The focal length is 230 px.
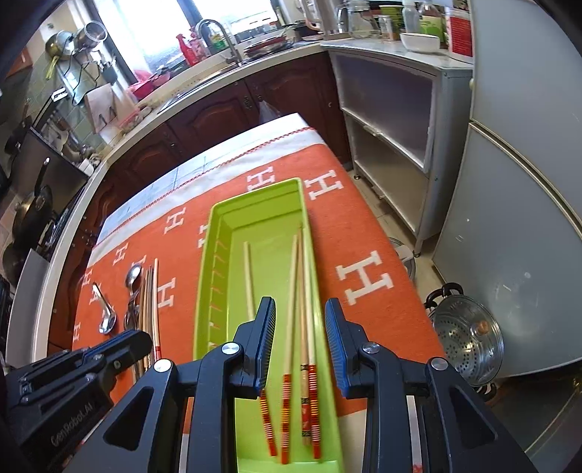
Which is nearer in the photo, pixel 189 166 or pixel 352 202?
pixel 352 202

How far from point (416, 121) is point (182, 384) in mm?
694

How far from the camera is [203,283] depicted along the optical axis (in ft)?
0.712

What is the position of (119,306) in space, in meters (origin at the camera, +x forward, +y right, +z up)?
(0.305, -0.307, -0.119)

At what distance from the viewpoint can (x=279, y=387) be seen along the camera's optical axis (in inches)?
6.80

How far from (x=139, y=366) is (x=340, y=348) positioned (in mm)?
296

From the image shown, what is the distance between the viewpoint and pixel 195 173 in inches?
18.35

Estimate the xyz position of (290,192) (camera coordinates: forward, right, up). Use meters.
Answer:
(0.272, -0.001, 0.053)

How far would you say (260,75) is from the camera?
2.520 ft

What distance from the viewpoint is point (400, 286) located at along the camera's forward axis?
0.641ft

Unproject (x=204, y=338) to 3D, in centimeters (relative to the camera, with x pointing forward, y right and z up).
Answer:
(18.7, -8.3, -9.4)

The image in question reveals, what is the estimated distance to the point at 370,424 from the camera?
4.5 cm

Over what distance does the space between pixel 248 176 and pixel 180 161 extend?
0.747m

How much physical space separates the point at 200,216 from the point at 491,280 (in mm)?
712

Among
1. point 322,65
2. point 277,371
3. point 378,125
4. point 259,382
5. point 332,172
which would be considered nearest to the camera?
point 259,382

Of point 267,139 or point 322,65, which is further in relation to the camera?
point 322,65

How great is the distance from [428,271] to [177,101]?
4.120 ft

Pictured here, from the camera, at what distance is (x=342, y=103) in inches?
35.03

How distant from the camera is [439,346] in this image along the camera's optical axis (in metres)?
0.150

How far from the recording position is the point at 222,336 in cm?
21.2

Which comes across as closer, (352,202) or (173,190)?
(352,202)

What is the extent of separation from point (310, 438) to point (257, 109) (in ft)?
3.455

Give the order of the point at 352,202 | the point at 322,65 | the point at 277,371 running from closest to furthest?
the point at 277,371, the point at 352,202, the point at 322,65
